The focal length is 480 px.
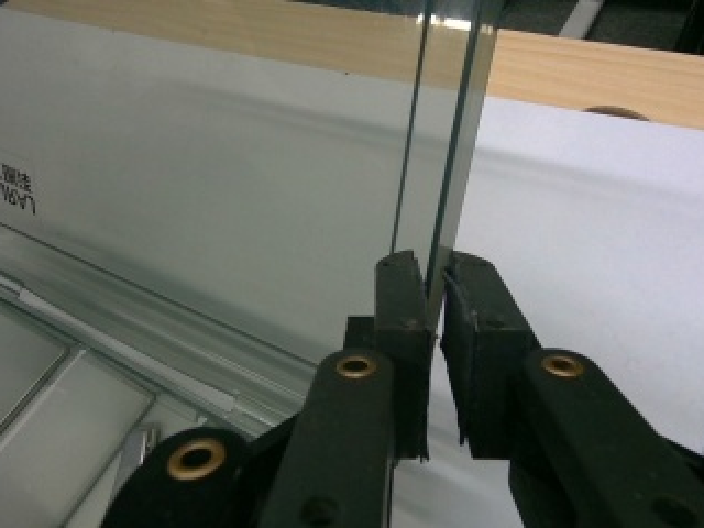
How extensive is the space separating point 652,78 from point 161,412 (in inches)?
11.84

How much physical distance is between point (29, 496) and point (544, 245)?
0.205 metres

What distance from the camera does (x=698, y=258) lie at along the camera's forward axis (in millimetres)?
169

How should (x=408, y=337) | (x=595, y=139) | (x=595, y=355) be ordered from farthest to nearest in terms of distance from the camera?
(x=595, y=139) → (x=595, y=355) → (x=408, y=337)

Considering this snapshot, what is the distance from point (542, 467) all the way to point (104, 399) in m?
0.170

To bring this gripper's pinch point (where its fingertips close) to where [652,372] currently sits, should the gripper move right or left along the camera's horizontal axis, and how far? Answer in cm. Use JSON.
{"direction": "right", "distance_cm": 8.2}

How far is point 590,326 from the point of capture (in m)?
0.163

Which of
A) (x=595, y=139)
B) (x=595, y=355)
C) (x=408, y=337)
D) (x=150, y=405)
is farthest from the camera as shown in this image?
(x=595, y=139)

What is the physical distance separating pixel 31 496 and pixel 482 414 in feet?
0.551

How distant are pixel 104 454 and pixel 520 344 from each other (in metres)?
0.156

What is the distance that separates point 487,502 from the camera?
14.0 cm

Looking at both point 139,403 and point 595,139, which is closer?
point 139,403

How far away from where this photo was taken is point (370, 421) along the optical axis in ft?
0.197

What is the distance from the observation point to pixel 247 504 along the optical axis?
2.30 inches

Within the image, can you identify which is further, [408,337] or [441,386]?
[441,386]

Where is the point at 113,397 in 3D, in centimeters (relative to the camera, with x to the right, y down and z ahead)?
(-8.7, 4.9, 18.3)

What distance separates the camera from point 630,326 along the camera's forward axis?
160 mm

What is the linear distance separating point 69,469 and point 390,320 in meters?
0.151

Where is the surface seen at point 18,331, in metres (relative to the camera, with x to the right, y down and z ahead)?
(-0.120, 0.024, 0.181)

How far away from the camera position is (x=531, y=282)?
0.178 meters

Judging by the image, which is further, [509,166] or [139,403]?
[509,166]

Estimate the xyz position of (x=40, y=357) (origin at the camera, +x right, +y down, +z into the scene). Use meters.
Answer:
(-0.119, 0.036, 0.192)

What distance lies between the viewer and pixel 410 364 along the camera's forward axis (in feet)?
0.250

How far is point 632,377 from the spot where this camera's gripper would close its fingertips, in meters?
0.091

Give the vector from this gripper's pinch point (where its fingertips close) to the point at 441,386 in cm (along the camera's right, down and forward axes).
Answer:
(1.3, 3.6, 5.1)

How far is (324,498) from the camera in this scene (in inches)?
1.95

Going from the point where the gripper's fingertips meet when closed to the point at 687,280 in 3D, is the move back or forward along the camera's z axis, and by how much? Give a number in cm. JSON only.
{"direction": "forward", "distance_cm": 5.4}
